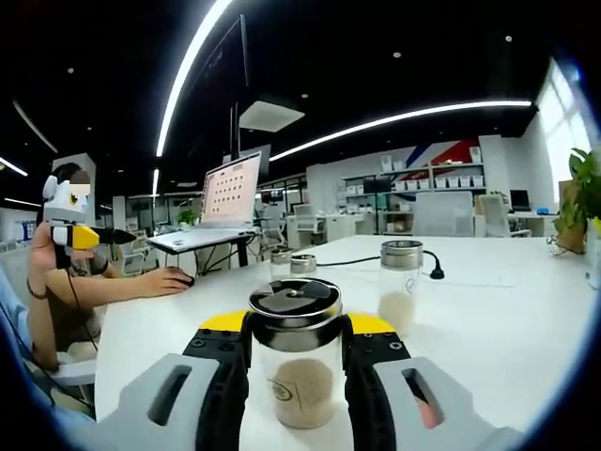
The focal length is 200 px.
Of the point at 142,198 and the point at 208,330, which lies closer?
the point at 208,330

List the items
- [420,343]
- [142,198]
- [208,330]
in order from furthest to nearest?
1. [142,198]
2. [420,343]
3. [208,330]

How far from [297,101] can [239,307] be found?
10.856 feet

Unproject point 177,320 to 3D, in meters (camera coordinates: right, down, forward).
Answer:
(-0.212, 0.168, 0.269)

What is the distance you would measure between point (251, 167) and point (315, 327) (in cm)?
59.1

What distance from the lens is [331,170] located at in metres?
5.644

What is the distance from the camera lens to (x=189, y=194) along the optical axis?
4.734 metres

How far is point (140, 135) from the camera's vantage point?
8.757 feet

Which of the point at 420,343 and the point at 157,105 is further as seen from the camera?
the point at 157,105

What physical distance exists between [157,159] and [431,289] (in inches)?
216.44

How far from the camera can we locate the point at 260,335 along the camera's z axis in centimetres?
9.3

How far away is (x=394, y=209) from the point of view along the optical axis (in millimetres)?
4790

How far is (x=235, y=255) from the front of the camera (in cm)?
78.4

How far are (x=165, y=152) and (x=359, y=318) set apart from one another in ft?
16.587

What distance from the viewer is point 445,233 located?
1067 millimetres

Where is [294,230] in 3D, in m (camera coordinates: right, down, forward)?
(-0.086, 0.123, 4.160)

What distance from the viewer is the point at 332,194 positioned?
5.651m
